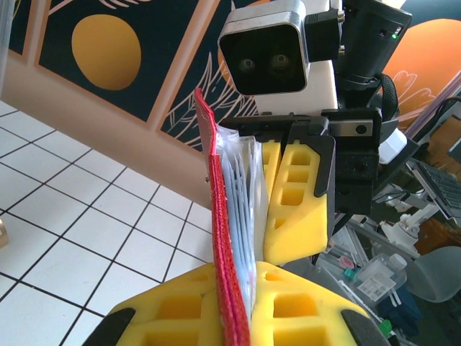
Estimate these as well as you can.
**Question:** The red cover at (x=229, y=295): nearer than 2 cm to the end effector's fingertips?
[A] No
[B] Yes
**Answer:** [A] No

